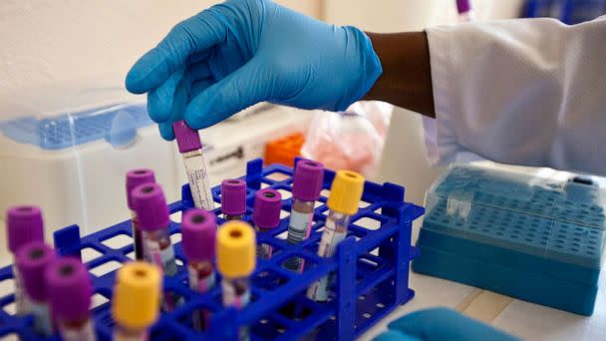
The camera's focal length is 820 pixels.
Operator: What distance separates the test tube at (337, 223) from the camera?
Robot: 46.1 cm
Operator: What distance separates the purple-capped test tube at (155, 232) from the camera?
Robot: 43.3 cm
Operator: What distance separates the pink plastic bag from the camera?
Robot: 77.7 cm
